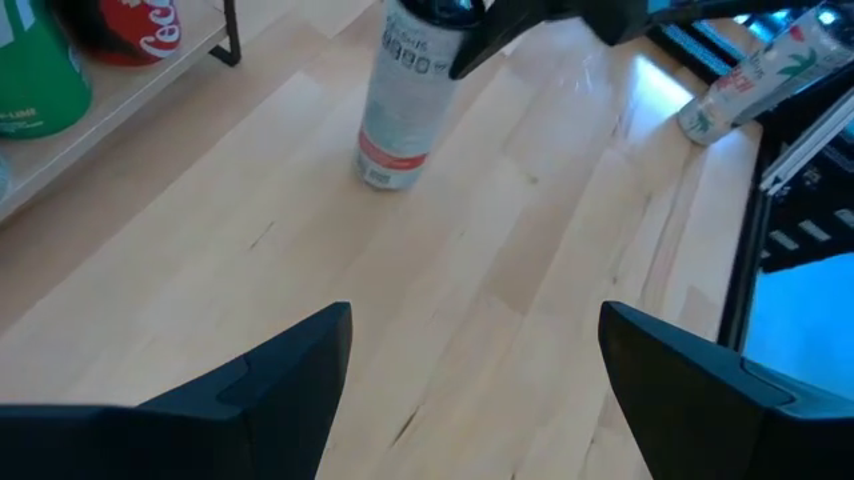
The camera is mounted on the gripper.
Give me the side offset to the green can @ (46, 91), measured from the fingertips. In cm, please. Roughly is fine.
22 centimeters to the left
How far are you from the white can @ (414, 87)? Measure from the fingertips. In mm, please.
Roughly 185 millimeters
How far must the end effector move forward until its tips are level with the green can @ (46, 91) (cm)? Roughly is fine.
Roughly 14 centimeters
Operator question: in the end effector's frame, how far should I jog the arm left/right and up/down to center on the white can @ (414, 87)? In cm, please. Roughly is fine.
2 centimeters to the left; 6 centimeters up
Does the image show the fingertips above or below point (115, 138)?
Below
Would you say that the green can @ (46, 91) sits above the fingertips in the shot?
Yes
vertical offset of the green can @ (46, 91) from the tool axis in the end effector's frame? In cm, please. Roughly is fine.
5 centimeters up
